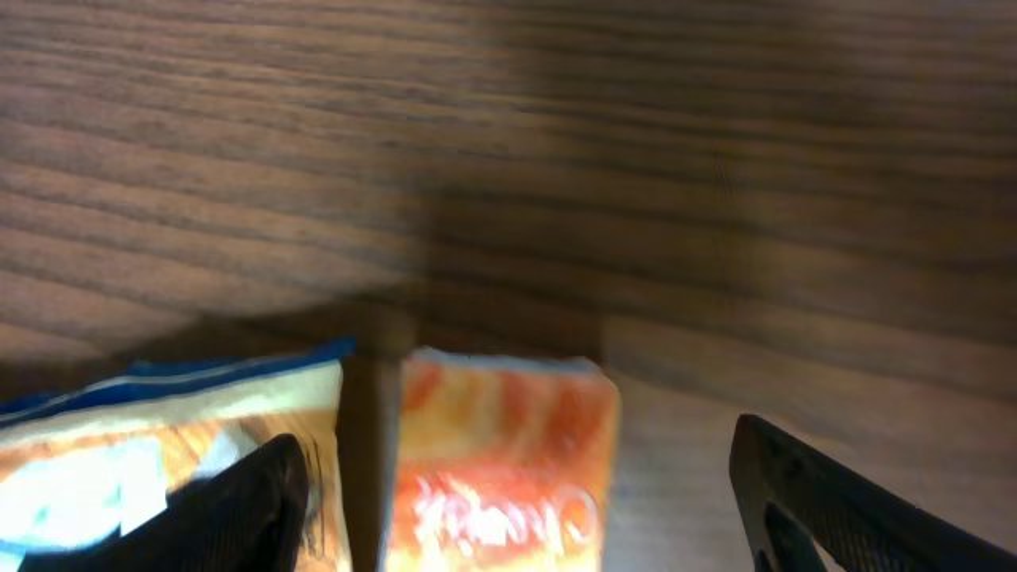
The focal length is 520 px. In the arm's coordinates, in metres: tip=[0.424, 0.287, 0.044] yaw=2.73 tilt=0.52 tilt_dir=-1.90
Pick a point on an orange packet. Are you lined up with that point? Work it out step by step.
Orange packet: at (506, 418)
Spot straight below the gripper: (507, 448)
Error right in the picture: about -0.001 m
Error up in the picture: about 0.007 m
Picture right, in the arm's axes = (cos(yaw), sin(yaw)) = (cos(2.73), sin(2.73)) = (-0.916, 0.400)
Picture up, in the arm's axes = (-sin(yaw), cos(yaw)) = (-0.400, -0.916)
Move = error right * picture right + error up * picture up = -0.001 * (-0.916, 0.400) + 0.007 * (-0.400, -0.916) = (-0.002, -0.007) m
New position = tip + move = (0.424, 0.287) + (-0.002, -0.007) = (0.422, 0.280) m
Distance to move = sqrt((-0.002)^2 + (-0.007)^2) = 0.007 m
Lined up (within 0.02 m)? 0.007 < 0.02, so yes
